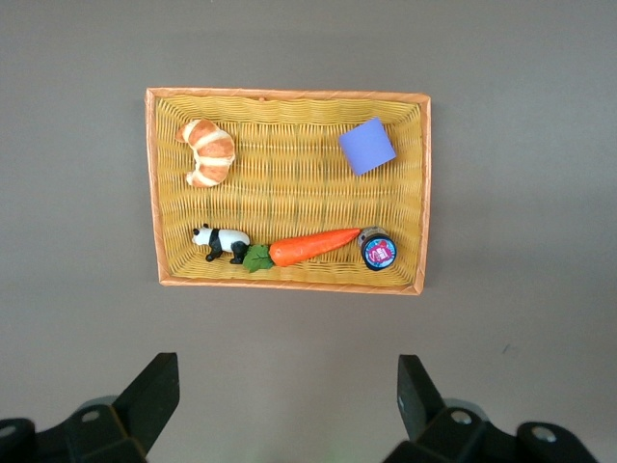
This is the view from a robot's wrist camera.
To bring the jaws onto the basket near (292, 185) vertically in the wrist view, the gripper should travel 0.103 metres up.
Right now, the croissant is 0.438 metres from the gripper tips.
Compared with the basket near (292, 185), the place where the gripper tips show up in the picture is lower.
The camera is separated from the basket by 0.589 metres.
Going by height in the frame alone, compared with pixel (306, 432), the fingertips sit higher.
